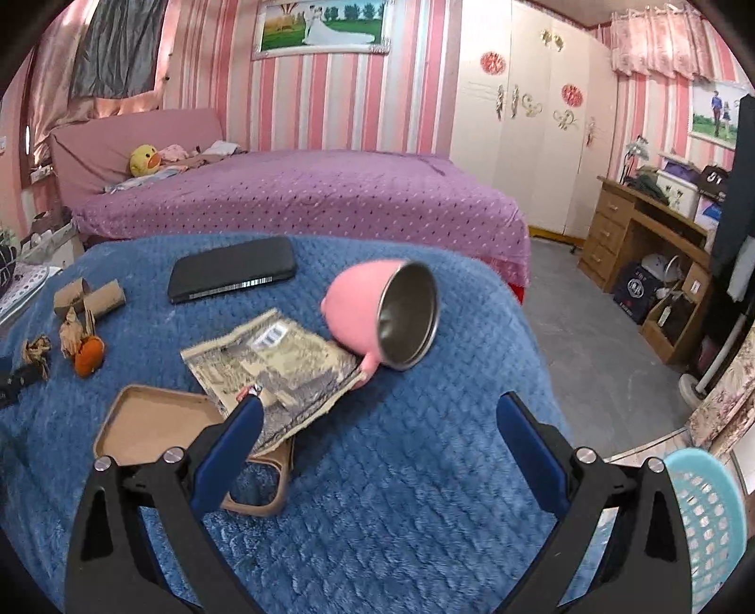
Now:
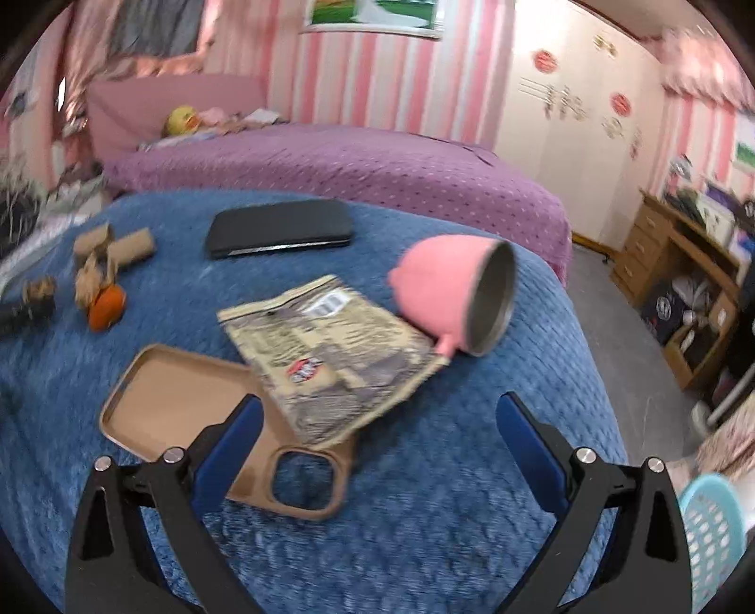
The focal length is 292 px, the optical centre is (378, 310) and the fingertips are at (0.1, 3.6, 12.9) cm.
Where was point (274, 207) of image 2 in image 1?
[226, 249]
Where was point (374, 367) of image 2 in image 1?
[305, 387]
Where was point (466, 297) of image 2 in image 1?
[376, 319]
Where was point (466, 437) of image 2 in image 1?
[392, 440]
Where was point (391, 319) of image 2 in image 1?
[322, 344]
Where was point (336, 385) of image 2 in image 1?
[274, 404]
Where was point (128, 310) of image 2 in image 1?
[108, 356]
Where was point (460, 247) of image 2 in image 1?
[371, 274]
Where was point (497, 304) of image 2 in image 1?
[427, 318]
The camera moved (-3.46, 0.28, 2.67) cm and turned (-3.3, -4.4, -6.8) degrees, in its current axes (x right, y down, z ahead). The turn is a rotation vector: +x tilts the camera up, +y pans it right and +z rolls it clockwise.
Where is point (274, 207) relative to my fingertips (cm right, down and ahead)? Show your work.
Same point in image 1: (226, 249)
Lens distortion: too large to triangulate
Depth by eye ≈ 29.2 cm
Right of the camera ≈ -11.4 cm
Down from the camera ≈ -11.3 cm
From the fingertips = (right, down, depth) - fingertips = (-11.4, -11.3, 29.2) - (0.1, 3.6, 12.9) = (-11.5, -14.9, 16.3) cm
Is that point where the fingertips would close? no
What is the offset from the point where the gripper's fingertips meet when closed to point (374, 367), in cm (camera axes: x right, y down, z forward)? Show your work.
Same point in image 1: (305, 387)
Lens distortion: too large to triangulate
Depth by eye ≈ 15.2 cm
Right of the camera = (x - centre x) × depth / focal length = (374 - 378) × 15.2 / 292 = -0.2 cm
Down from the camera = (y - centre y) × depth / focal length = (367 - 310) × 15.2 / 292 = 3.0 cm
From the fingertips = (right, down, depth) - fingertips = (-0.2, 3.0, 15.2) - (0.1, 3.6, 12.9) = (-0.3, -0.6, 2.3) cm
Is that point where the fingertips would close? no
